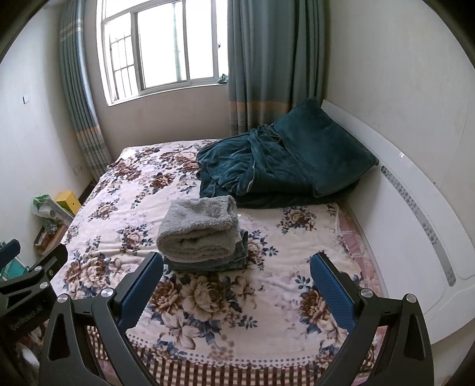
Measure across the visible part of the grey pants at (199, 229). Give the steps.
Actual size: about 27.8 cm
Edges: (158, 232), (239, 227)
Size in pixels = sqrt((239 - 158)^2 + (232 - 227)^2) = 81 px
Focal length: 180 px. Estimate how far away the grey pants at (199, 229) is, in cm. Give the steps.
Distance from the camera = focal length * actual size / size in pixels = 180 * 27.8 / 81 = 61.8 cm
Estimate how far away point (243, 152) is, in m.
1.150
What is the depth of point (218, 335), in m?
0.526
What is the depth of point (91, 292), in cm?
57.6
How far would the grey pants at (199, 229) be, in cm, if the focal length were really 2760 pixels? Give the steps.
Distance from the camera = focal length * actual size / size in pixels = 2760 * 27.8 / 81 = 947.3 cm
